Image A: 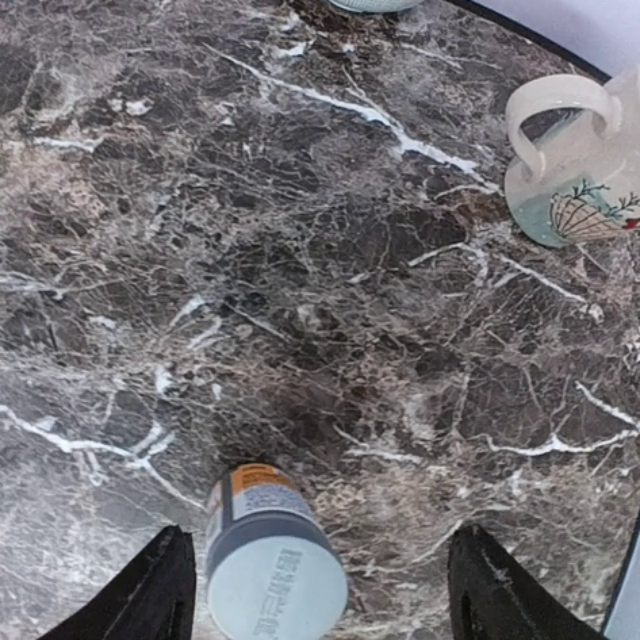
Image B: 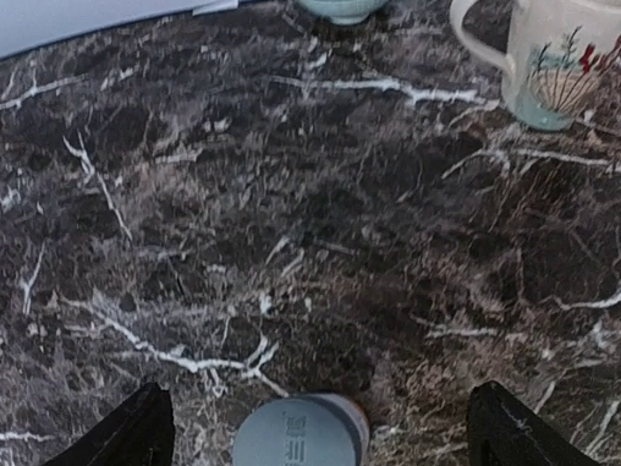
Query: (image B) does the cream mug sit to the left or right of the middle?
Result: right
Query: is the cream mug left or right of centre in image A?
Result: right
